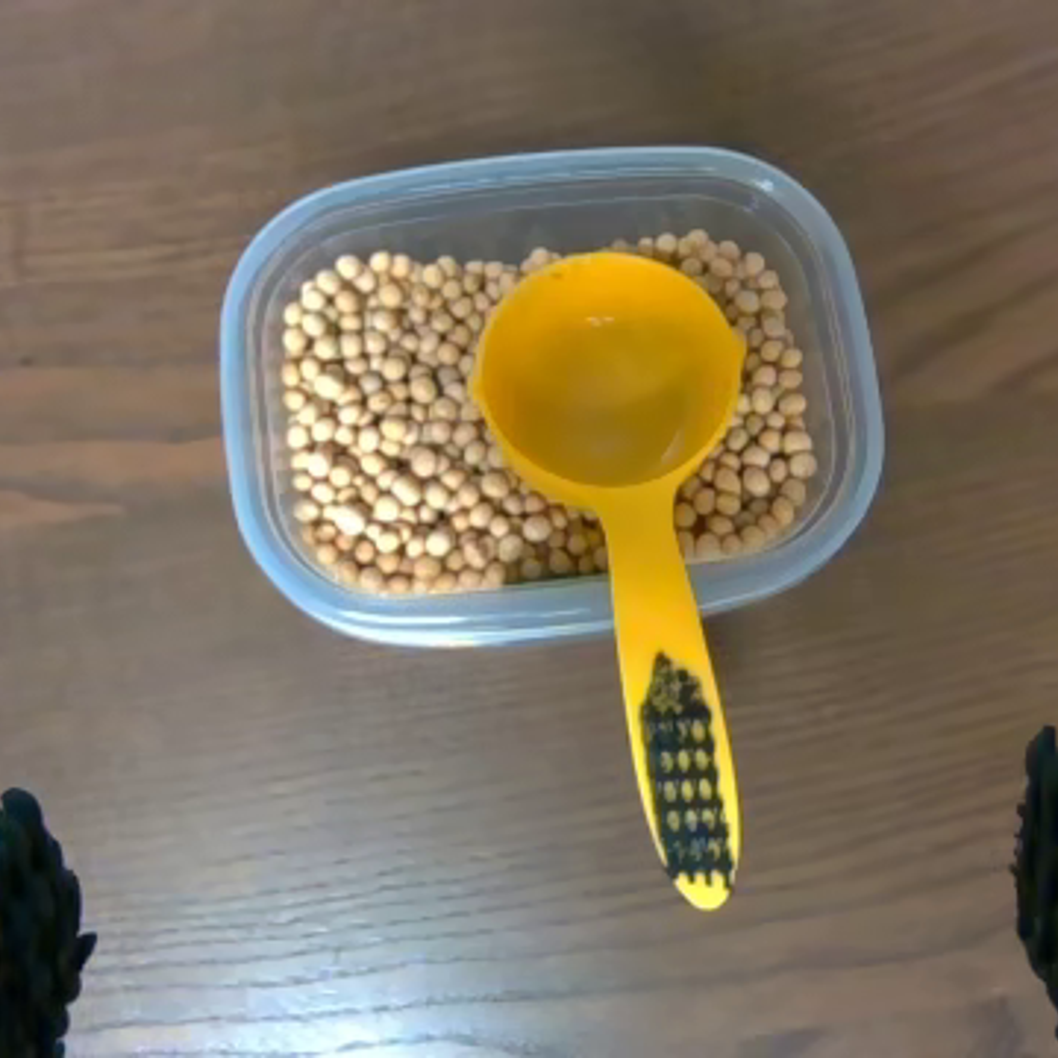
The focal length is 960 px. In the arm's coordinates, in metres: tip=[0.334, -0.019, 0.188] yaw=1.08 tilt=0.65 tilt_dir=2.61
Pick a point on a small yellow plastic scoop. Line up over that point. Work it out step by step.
Small yellow plastic scoop: at (609, 386)
Where the gripper would land: (495, 780)
Gap right in the image: about 0.029 m
Gap up in the image: about 0.103 m
Image right, in the arm's axes = (cos(yaw), sin(yaw)) = (cos(1.08), sin(1.08)) = (0.471, 0.882)
Image up, in the arm's axes = (-sin(yaw), cos(yaw)) = (-0.882, 0.471)
Move = gap right * image right + gap up * image up = 0.029 * (0.471, 0.882) + 0.103 * (-0.882, 0.471) = (-0.077, 0.074) m
Goal = tip + move = (0.334, -0.019) + (-0.077, 0.074) = (0.257, 0.055) m
Length of the move = sqrt((-0.077)^2 + 0.074^2) = 0.107 m
Lined up to begin with (within 0.02 m)? 0.107 >= 0.02, so no
